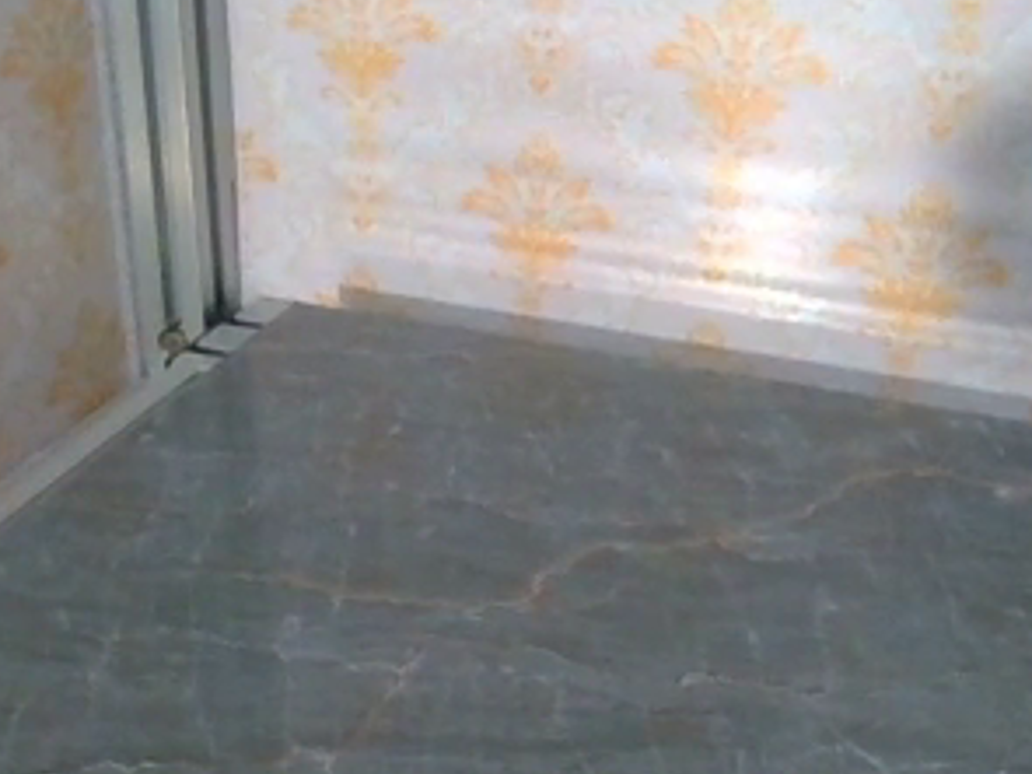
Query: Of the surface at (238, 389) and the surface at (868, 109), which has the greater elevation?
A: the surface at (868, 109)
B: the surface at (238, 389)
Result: A
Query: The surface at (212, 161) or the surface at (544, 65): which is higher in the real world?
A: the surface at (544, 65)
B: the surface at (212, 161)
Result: A
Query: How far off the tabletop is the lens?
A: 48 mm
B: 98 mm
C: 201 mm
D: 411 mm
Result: C
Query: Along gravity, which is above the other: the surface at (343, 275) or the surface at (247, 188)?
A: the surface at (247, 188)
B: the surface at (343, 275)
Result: A
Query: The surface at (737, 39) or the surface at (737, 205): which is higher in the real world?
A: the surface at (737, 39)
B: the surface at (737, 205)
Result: A
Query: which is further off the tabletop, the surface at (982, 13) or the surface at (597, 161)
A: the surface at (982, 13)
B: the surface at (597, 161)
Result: A
